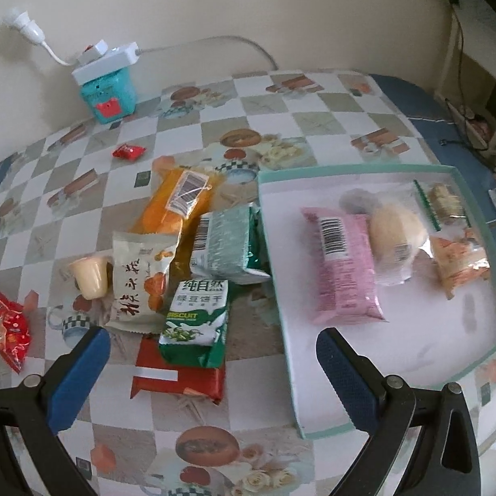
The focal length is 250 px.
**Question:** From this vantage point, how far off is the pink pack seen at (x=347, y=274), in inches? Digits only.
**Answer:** 6.5

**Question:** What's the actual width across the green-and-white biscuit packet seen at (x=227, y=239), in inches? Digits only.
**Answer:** 2.3

